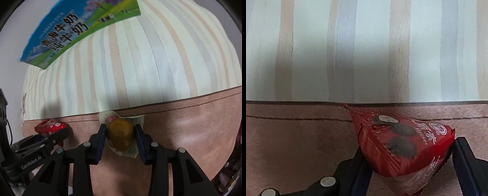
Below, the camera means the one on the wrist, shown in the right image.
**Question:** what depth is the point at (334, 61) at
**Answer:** 14.4 centimeters

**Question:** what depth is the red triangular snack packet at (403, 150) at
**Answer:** 8.7 centimeters

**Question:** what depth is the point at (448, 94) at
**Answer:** 13.7 centimeters

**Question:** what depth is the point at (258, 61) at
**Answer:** 15.0 centimeters

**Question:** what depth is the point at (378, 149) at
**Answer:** 8.9 centimeters

